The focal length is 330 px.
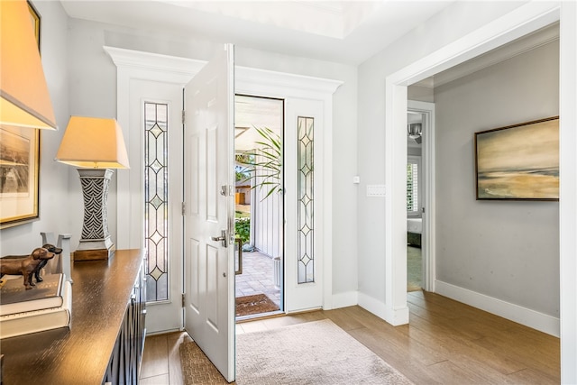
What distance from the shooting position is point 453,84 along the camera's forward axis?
374 cm

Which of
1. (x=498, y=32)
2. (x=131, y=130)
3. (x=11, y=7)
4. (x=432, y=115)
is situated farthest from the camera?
(x=432, y=115)

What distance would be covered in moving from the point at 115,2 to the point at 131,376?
2395 mm

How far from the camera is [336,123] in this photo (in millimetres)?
3412

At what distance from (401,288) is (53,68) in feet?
10.5

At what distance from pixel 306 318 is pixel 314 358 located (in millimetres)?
740

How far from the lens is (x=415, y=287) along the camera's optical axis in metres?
4.15

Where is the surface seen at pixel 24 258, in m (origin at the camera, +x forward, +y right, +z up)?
(1.03, -0.83, -0.21)

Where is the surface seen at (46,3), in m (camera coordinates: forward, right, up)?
(2.00, -1.48, 1.16)

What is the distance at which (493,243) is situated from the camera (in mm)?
3297

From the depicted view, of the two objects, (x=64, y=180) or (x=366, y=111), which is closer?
(x=64, y=180)

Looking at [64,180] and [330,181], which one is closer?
[64,180]

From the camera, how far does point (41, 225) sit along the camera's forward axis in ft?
6.18

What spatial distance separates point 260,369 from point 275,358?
0.17 m

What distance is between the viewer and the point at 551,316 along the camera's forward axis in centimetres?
276

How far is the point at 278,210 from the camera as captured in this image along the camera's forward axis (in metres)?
5.80

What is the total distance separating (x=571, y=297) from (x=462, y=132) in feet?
7.76

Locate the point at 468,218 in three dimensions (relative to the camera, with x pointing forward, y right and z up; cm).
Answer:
(356, 195, -28)

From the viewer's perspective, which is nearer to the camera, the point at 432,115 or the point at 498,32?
the point at 498,32

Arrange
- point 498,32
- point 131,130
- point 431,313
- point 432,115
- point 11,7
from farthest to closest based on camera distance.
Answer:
point 432,115, point 431,313, point 131,130, point 498,32, point 11,7

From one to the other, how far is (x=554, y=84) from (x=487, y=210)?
1.27m

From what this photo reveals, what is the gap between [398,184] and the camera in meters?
3.00

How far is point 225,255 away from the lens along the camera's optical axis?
205cm
